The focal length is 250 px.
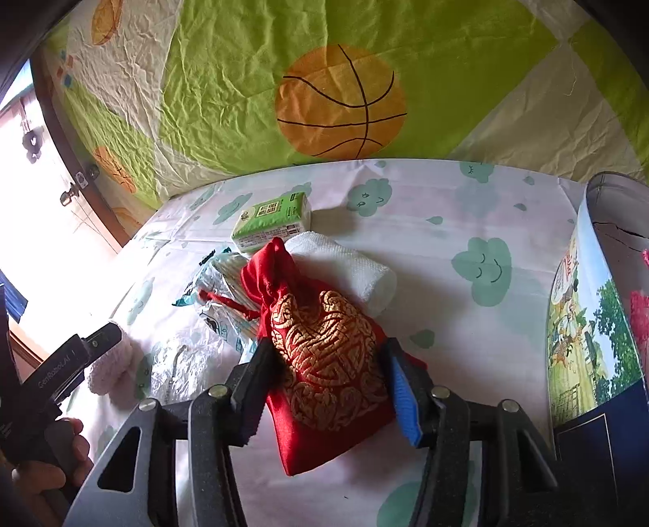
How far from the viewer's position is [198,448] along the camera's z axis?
0.048 meters

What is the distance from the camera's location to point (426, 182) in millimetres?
228

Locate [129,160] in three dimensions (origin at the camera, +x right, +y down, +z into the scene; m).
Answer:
(-0.422, -0.253, 0.360)

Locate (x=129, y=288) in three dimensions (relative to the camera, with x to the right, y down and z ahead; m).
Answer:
(-0.279, 0.013, 0.269)

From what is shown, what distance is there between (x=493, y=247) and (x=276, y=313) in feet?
0.511

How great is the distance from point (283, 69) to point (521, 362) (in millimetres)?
316

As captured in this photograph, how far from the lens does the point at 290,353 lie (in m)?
0.097

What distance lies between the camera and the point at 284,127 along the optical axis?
256 mm

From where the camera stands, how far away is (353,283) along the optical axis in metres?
0.132

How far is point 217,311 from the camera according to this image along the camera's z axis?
146mm

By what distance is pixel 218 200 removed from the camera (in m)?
0.353

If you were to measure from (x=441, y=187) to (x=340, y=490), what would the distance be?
0.255 m

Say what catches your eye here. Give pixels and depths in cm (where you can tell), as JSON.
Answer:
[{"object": "basketball-print sheet", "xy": [341, 101], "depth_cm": 21.1}, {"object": "green tissue pack", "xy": [272, 219], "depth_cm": 20.4}, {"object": "rolled white towel", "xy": [349, 268], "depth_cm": 13.8}, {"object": "round printed tin", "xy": [588, 308]}, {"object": "clear plastic packet", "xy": [183, 361]}]

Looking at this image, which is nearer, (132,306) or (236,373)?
(236,373)

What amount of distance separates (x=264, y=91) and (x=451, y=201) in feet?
0.759

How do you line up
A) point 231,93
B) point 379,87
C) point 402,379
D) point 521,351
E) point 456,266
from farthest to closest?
point 231,93, point 379,87, point 456,266, point 521,351, point 402,379

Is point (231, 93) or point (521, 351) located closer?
point (521, 351)

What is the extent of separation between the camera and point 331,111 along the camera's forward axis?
0.733ft
